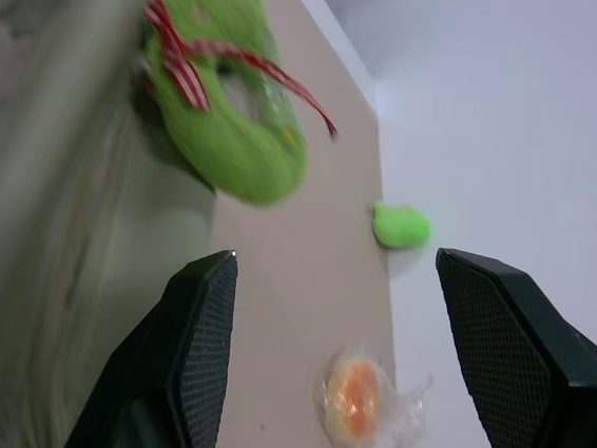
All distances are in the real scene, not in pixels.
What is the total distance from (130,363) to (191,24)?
0.359ft

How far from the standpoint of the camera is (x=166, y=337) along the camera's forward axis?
67 mm

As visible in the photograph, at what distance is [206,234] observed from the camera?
0.145m

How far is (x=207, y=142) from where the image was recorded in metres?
0.134

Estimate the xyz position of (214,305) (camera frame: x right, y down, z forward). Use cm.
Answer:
(-1.6, 1.6, 8.2)

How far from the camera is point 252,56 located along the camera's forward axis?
148 mm

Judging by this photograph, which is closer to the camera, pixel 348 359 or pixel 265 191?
pixel 265 191

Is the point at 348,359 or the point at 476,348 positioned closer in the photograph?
the point at 476,348

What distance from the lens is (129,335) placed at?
7.0 cm

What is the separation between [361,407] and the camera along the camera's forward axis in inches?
16.85

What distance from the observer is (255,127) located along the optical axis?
14.8 cm

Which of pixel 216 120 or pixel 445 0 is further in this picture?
pixel 445 0

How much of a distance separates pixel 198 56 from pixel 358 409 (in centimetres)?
39.5

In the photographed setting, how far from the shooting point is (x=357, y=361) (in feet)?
1.446

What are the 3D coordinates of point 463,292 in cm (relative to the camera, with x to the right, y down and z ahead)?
(3.6, 1.5, 8.9)

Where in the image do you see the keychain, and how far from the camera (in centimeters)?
[231, 124], 13.6 centimeters

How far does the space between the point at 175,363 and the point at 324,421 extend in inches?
15.34

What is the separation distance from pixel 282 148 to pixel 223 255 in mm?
67
